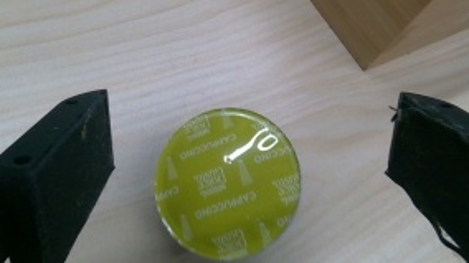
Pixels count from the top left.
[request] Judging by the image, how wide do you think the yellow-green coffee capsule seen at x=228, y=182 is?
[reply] Around 5.0 cm, I'd say.
